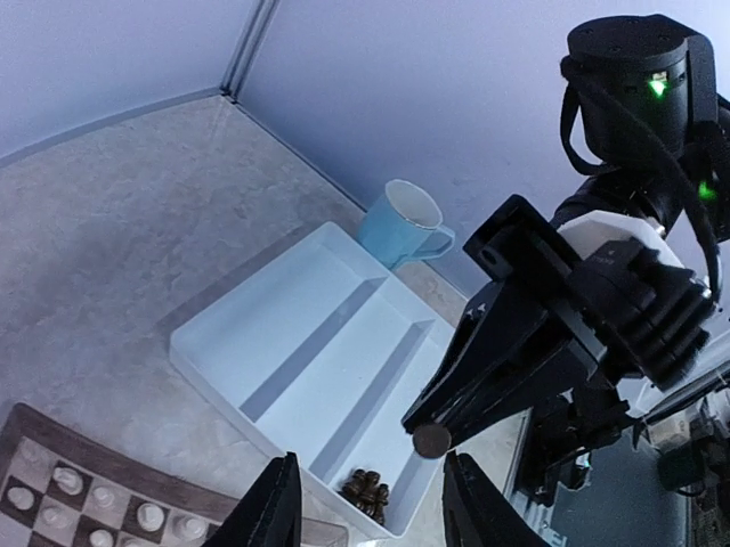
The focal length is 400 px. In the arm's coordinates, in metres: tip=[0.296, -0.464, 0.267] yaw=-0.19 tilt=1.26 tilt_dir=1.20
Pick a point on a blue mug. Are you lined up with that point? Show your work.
Blue mug: at (402, 230)
Going straight down, the gripper lands at: (219, 536)
Error right in the image ≈ 0.131 m
Error up in the image ≈ 0.328 m
Image right, in the arm's axes = (cos(yaw), sin(yaw)) = (cos(-0.19), sin(-0.19)) = (0.982, -0.189)
Image up, in the arm's axes = (-sin(yaw), cos(yaw)) = (0.189, 0.982)
Move = error right · image right + error up · image up = 0.131 · (0.982, -0.189) + 0.328 · (0.189, 0.982) = (0.191, 0.297) m
Goal = tip + move = (0.296, -0.464) + (0.191, 0.297) = (0.487, -0.167) m
Distance to move = √(0.191² + 0.297²) = 0.353 m
Lined up (within 0.02 m)? 0.353 ≥ 0.02, so no
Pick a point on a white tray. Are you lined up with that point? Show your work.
White tray: at (317, 352)
Going straight down, the gripper lands at: (219, 536)
Error right in the image ≈ 0.074 m
Error up in the image ≈ 0.199 m
Image right, in the arm's axes = (cos(yaw), sin(yaw)) = (cos(-0.19), sin(-0.19)) = (0.982, -0.189)
Image up, in the arm's axes = (-sin(yaw), cos(yaw)) = (0.189, 0.982)
Move = error right · image right + error up · image up = 0.074 · (0.982, -0.189) + 0.199 · (0.189, 0.982) = (0.110, 0.181) m
Goal = tip + move = (0.296, -0.464) + (0.110, 0.181) = (0.406, -0.283) m
Distance to move = √(0.110² + 0.181²) = 0.212 m
Lined up (within 0.02 m)? 0.212 ≥ 0.02, so no
